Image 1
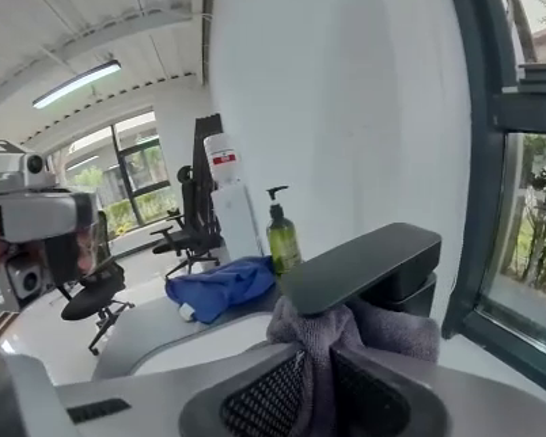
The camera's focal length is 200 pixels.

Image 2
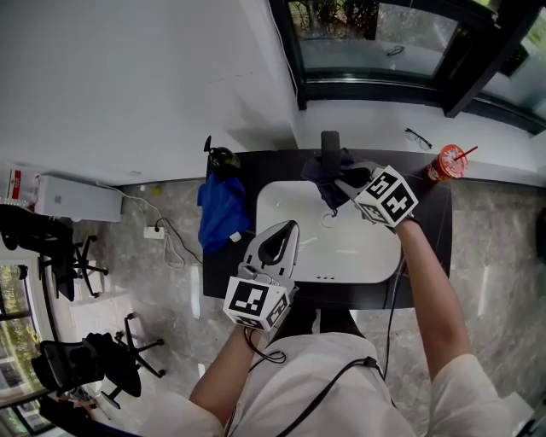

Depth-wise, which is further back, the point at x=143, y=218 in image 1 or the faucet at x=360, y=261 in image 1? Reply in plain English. It would be the point at x=143, y=218 in image 1.
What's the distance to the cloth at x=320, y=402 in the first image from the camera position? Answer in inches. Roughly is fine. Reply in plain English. Looks like 3 inches.
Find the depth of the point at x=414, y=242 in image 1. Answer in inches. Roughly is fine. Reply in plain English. Roughly 4 inches from the viewpoint.
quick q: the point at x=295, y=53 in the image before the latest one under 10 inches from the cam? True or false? false
